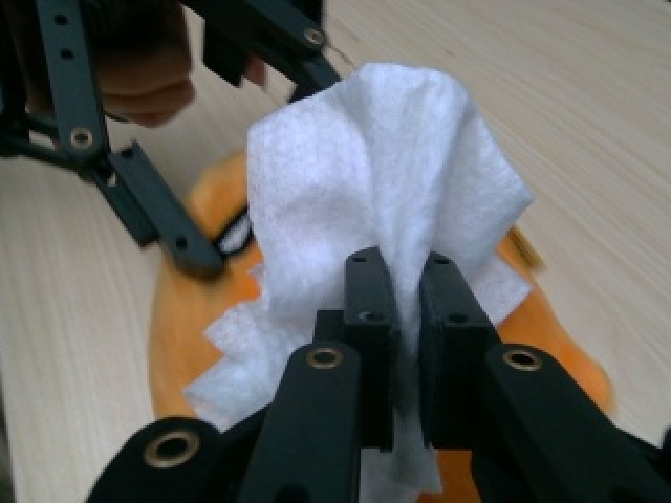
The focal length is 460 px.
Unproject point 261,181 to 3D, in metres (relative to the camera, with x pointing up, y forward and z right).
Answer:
(0.017, 0.114, -0.018)

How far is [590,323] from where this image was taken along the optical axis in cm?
21.2

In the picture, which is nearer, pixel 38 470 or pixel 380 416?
pixel 380 416

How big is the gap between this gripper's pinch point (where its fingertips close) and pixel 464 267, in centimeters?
2.0

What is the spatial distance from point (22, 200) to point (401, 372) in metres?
0.26

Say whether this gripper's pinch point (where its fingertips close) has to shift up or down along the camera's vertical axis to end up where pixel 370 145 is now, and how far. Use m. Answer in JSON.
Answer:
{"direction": "up", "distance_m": 0.032}

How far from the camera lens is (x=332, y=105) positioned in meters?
0.12

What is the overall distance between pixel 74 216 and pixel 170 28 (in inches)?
5.33

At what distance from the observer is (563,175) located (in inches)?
10.91

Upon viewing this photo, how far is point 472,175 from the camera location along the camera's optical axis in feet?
0.37

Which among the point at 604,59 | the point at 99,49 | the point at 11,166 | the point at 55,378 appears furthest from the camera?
the point at 604,59

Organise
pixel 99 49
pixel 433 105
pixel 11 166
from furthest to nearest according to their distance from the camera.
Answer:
pixel 11 166 > pixel 99 49 > pixel 433 105

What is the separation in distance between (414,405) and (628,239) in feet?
0.72

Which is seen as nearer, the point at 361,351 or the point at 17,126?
the point at 361,351

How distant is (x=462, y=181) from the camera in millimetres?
111

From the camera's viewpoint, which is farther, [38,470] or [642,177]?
[642,177]

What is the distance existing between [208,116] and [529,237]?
22.2 centimetres

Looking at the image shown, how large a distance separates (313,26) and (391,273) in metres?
0.09

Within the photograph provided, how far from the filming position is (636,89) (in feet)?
1.11

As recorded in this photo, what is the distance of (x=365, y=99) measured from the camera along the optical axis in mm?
106

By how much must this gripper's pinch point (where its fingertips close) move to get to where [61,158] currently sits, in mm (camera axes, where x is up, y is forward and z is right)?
(30, 5, -82)

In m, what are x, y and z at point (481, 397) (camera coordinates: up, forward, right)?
(-0.022, 0.069, 0.022)

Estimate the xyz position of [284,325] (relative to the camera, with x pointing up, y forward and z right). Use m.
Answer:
(-0.018, 0.109, -0.012)

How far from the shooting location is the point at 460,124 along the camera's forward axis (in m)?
0.10

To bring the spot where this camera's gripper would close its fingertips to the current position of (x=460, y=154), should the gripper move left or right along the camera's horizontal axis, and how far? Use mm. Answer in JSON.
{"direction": "right", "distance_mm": 18}

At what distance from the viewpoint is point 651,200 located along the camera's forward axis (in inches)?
10.41

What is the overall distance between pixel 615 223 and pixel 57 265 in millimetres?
301
